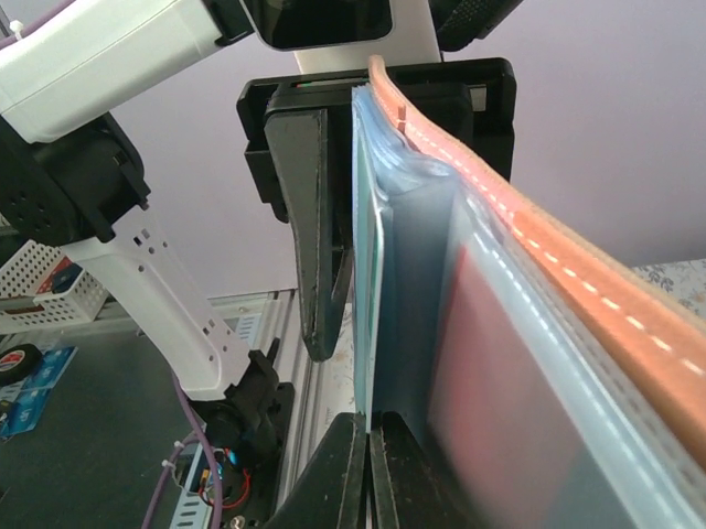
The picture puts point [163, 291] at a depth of 405 mm.
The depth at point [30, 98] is 298 mm.
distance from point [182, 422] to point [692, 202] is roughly 796 mm
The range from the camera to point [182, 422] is 636 mm.
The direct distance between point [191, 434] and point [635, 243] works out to 713 mm.
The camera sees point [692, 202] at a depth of 687 mm.
